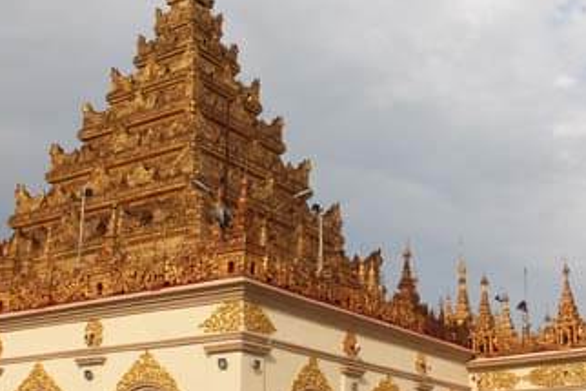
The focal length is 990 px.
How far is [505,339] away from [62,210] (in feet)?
43.7

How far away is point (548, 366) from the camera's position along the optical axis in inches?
1047

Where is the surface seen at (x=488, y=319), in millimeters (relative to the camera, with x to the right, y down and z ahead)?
(5670, 3593, 28624)

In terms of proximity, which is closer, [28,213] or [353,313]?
[353,313]

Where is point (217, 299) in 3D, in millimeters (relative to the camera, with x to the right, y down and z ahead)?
(-1502, 2061, 19484)

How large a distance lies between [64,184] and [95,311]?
9.56 metres

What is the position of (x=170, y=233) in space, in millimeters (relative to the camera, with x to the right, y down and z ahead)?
(-3178, 989, 25376)

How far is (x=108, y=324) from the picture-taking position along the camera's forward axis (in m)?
21.1

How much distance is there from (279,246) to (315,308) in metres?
6.79

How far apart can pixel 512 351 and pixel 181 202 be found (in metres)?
10.0

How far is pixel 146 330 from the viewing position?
20.4 meters

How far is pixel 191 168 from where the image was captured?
26.9 m

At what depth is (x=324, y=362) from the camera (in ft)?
70.3

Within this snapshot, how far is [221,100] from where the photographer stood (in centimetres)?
3048

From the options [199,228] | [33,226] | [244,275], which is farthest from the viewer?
[33,226]

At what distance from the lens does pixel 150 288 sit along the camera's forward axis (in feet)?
67.7

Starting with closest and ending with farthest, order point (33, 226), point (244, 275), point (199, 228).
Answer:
point (244, 275) → point (199, 228) → point (33, 226)

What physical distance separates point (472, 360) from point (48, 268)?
12.1 m

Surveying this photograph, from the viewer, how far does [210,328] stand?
1941 centimetres

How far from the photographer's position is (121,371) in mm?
20573

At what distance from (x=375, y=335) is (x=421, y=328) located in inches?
90.0

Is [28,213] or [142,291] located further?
[28,213]

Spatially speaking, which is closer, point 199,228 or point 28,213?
point 199,228
